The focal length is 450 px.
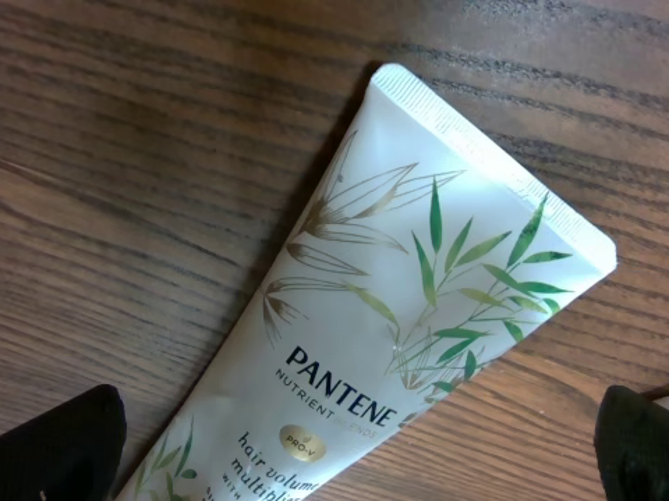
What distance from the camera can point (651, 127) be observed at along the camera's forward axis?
113mm

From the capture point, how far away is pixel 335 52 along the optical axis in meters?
0.11

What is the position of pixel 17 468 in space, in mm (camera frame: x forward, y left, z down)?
(70, 48, 33)

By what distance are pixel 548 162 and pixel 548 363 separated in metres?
0.07

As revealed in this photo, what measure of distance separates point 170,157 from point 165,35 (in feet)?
0.10

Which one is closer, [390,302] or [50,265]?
[390,302]

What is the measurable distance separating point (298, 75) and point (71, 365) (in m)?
0.12

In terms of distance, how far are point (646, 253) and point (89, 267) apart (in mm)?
166

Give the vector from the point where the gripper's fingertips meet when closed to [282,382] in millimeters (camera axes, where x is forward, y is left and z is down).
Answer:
(17, 15, -1)

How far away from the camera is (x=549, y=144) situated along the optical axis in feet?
0.38

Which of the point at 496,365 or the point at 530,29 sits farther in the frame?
the point at 496,365

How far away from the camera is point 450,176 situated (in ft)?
0.35

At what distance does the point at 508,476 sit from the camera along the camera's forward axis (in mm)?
175

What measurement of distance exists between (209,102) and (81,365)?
10.3cm

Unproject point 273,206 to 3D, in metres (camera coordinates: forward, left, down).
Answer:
(0.127, 0.017, -0.012)

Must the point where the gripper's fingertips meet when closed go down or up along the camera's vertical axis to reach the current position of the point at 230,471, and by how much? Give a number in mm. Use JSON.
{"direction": "down", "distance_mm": 24}

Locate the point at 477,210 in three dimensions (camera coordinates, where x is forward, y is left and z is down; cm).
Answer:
(10.8, -3.5, -1.0)

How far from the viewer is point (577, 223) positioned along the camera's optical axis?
11.0 centimetres

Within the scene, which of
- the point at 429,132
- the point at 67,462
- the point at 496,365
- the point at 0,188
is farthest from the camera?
the point at 496,365

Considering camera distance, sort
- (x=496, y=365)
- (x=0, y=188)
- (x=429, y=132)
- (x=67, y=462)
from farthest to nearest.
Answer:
(x=496, y=365) → (x=0, y=188) → (x=429, y=132) → (x=67, y=462)

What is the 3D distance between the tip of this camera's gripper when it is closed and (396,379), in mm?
20

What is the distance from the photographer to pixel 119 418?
0.322 feet

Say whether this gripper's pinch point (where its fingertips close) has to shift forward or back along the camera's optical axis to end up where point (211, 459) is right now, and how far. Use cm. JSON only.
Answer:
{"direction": "forward", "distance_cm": 3.0}

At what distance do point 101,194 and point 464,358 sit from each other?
0.353 ft

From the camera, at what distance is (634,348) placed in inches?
5.70

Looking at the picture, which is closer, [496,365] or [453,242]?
[453,242]

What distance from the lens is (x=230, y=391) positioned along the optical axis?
0.12 meters
